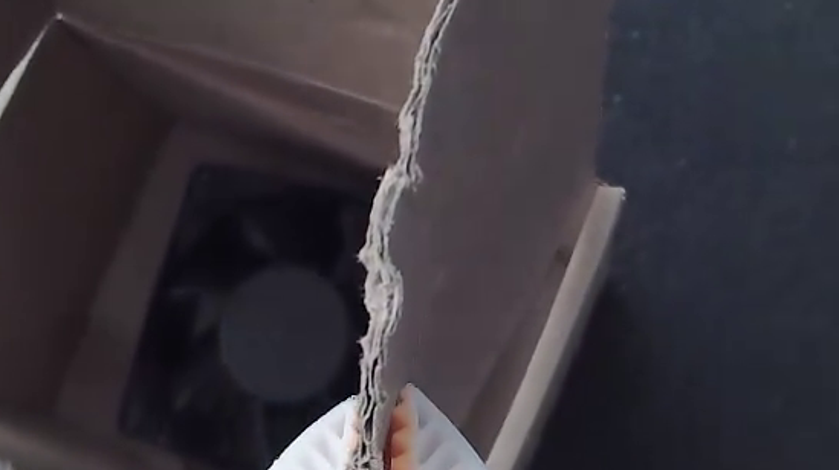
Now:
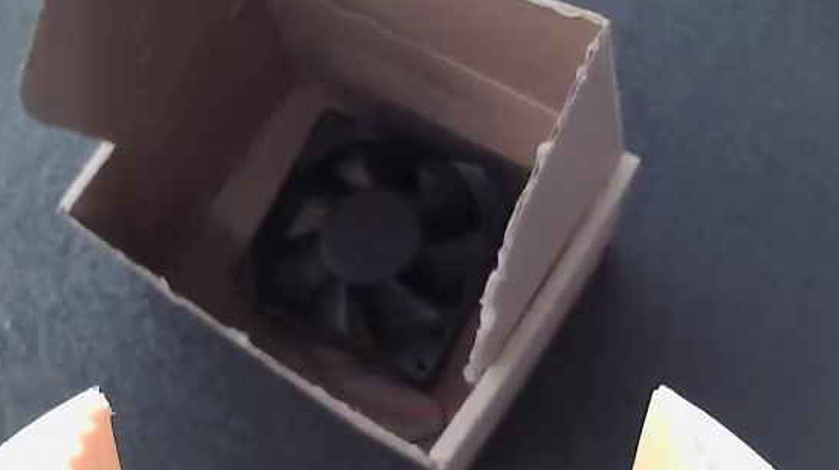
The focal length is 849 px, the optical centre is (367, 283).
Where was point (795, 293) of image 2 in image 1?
out of view
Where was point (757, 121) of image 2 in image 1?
[805, 118]
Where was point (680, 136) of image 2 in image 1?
[706, 151]
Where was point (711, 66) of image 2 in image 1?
[739, 46]
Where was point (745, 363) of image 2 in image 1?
[801, 463]
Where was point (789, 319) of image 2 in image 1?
out of view
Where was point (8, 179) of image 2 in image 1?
out of view
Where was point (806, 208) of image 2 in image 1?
out of view
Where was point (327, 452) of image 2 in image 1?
out of view
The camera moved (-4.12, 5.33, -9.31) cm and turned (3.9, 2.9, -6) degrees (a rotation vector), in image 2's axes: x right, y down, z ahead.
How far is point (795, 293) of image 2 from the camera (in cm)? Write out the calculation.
Same point in image 1: out of view, so can't triangulate
Estimated depth ≈ 33.4 cm
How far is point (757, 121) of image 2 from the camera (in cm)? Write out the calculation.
Same point in image 1: (805, 118)
Lens distortion: too large to triangulate
Estimated depth ≈ 36.1 cm
